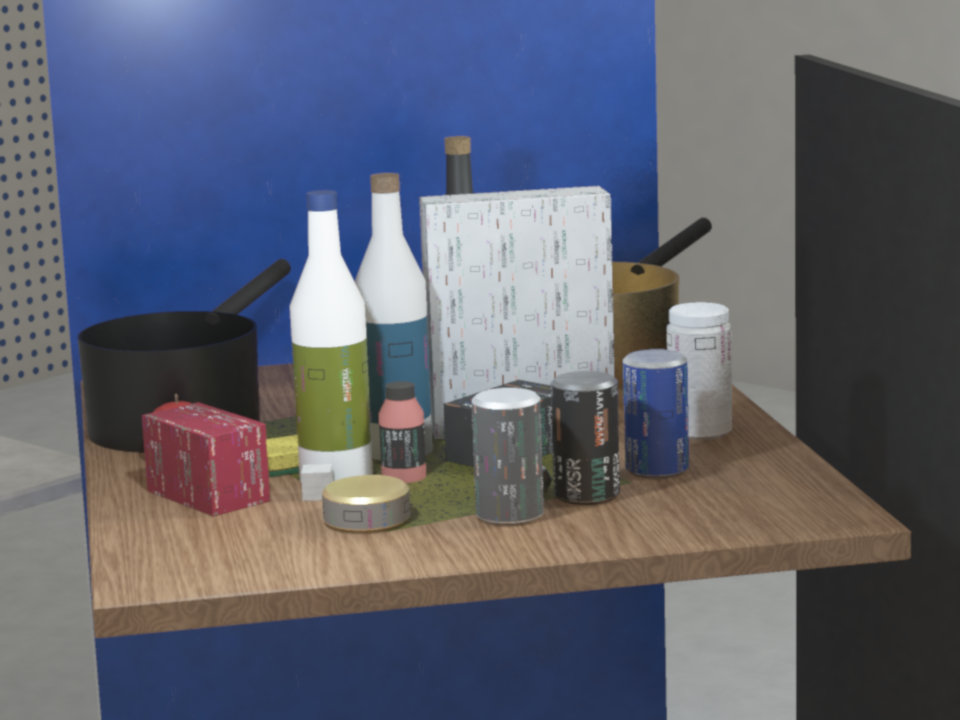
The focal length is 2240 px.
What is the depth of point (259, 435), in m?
2.241
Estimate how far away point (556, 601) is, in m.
3.079
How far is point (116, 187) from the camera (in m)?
2.839
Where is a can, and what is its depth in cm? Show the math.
Location: (656, 413)
Edge pixels: (655, 350), (657, 478)
Size in pixels = √((657 − 655)² + (478 − 350)²) = 128 px
Actual size ≈ 13.1 cm
Depth = focal length × actual size / size in pixels = 2240 × 13.1 / 128 = 229.2 cm
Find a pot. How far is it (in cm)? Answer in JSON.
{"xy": [171, 372], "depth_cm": 242.9}
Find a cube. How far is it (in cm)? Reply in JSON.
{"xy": [315, 480], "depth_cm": 225.7}
